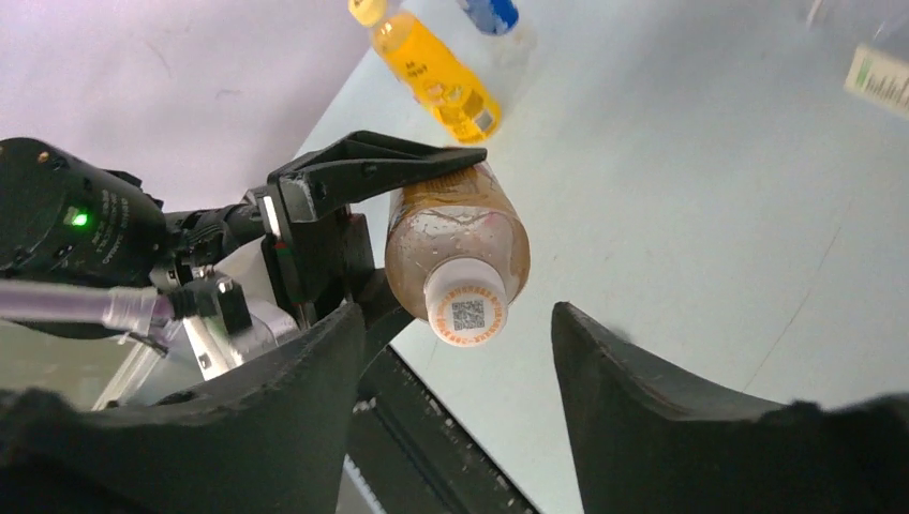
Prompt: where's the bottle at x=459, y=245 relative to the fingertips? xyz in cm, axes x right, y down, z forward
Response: (0.1, -2.3, 3.4)

